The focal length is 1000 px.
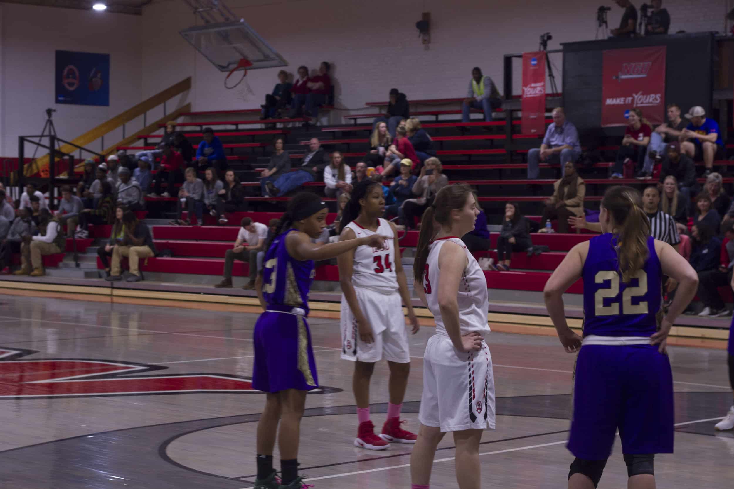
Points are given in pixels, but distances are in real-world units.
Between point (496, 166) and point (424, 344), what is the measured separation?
7.61 metres

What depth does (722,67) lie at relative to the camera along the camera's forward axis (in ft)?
54.3

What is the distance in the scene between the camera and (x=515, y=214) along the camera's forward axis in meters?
14.6

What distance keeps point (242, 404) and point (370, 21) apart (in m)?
19.1

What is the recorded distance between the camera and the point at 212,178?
63.8ft

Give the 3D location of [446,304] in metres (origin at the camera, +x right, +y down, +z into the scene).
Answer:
(0.33, 0.25, 4.15)

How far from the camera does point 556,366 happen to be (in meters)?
9.80

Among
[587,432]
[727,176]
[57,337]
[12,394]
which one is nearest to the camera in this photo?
[587,432]

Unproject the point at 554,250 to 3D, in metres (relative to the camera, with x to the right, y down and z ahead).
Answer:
(2.85, 0.10, 15.16)

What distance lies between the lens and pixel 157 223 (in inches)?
840

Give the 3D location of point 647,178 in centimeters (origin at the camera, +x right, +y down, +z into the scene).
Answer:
(423, -100, 1500)

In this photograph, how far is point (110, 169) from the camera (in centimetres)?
2177

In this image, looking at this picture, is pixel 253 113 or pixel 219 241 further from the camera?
pixel 253 113

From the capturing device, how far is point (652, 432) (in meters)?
3.85

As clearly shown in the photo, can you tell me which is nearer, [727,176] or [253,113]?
[727,176]

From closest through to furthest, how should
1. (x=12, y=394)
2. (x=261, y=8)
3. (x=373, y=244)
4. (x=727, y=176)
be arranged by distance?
(x=373, y=244), (x=12, y=394), (x=727, y=176), (x=261, y=8)

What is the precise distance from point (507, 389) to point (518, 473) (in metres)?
2.84

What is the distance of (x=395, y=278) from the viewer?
631 cm

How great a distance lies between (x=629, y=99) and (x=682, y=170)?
343cm

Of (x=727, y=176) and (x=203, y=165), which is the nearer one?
(x=727, y=176)

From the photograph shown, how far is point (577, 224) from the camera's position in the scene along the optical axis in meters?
5.70

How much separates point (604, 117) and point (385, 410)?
38.3ft

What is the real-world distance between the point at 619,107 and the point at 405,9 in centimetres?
875
